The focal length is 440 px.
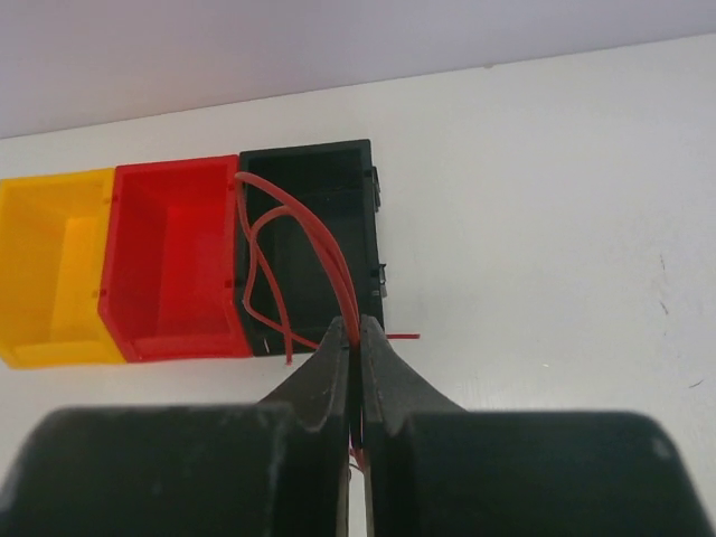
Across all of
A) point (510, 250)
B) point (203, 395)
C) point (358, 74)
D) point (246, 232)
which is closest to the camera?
point (246, 232)

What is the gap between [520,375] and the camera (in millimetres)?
411

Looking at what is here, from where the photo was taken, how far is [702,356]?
40.8 centimetres

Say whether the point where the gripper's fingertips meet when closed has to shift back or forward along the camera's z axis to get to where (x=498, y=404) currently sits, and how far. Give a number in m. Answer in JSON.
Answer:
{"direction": "forward", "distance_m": 0.254}

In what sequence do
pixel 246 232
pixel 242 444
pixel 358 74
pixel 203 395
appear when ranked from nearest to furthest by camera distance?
pixel 242 444
pixel 246 232
pixel 203 395
pixel 358 74

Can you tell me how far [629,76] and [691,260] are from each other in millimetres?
235

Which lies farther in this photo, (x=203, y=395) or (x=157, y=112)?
(x=157, y=112)

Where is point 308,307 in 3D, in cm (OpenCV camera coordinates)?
(-4.9, 3.5, 43.8)

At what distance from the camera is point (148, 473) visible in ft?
0.099

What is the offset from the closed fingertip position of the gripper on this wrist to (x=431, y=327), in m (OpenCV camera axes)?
(0.075, 0.037, 0.282)

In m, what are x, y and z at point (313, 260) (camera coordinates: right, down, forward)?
(-0.045, -0.012, 0.458)

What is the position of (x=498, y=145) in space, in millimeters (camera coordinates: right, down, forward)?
(161, -143, 494)

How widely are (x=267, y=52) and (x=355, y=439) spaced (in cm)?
45.0

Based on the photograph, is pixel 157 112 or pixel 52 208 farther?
pixel 157 112

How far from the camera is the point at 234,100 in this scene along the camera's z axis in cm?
51.9

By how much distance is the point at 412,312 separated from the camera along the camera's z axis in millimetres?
437

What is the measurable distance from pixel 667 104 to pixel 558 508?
0.623 m

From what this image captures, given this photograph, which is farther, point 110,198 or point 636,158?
point 636,158

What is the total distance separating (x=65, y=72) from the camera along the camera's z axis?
452 millimetres

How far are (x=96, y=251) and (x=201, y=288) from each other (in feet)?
0.337

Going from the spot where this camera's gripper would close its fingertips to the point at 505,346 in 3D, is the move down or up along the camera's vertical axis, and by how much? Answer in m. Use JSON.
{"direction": "down", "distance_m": 0.055}

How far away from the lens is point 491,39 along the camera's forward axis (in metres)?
0.463

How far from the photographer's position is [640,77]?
513 millimetres

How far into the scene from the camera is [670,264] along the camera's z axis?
0.440 metres

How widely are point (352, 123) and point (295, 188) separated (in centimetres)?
11.6

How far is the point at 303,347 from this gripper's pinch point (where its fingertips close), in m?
0.264

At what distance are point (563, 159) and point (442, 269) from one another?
192 millimetres
